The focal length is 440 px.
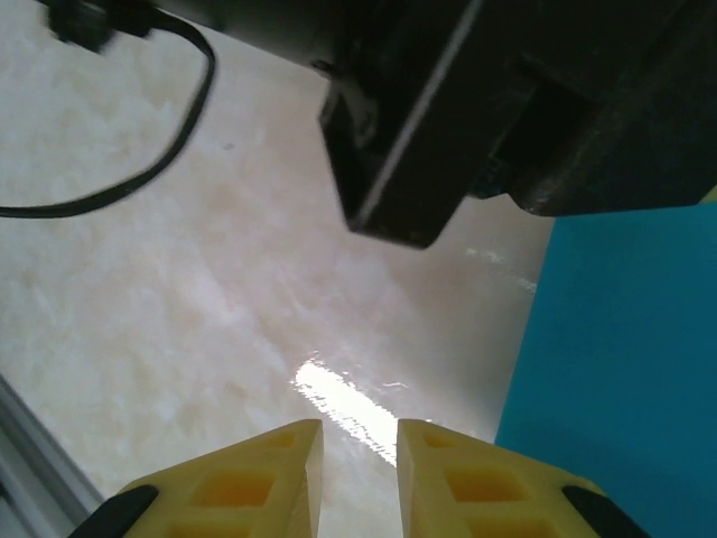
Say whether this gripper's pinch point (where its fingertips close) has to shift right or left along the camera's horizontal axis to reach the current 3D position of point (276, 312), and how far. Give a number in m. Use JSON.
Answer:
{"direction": "left", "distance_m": 0.032}

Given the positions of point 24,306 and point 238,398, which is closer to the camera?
point 238,398

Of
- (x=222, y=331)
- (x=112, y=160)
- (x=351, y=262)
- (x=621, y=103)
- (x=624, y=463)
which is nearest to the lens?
(x=621, y=103)

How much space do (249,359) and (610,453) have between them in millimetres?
125

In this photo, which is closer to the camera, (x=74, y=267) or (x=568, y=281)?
(x=568, y=281)

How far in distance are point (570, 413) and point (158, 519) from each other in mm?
107

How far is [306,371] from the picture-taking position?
161mm

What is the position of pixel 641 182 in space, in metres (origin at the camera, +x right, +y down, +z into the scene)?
(0.047, -0.015, 0.072)

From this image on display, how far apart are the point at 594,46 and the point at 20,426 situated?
30.8 centimetres

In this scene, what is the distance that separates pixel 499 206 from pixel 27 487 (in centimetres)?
28.0

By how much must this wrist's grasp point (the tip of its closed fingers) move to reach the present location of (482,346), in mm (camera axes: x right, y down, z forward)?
(37, -13, 41)

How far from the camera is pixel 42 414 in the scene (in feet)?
0.761

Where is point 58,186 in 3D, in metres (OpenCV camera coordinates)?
(-0.161, -0.047, 0.234)

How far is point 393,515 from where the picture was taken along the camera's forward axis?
0.144 m

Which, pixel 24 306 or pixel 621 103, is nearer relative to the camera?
pixel 621 103

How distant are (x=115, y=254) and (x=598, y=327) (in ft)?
0.674

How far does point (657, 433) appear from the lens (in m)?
0.113

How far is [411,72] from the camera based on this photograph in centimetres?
4.6

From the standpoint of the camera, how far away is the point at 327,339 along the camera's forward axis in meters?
0.158

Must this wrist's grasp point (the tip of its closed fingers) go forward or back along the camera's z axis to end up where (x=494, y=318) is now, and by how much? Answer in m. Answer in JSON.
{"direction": "forward", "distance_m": 0.040}

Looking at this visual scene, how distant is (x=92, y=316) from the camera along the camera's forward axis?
0.711 ft

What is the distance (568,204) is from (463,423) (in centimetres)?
8.6

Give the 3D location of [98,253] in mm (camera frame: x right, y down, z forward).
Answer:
(-129, -10, 217)

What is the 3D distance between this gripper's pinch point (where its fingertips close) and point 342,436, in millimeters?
64

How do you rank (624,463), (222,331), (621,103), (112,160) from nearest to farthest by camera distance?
(621,103)
(624,463)
(222,331)
(112,160)

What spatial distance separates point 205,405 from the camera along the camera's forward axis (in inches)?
7.17

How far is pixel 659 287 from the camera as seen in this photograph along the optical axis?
0.114 meters
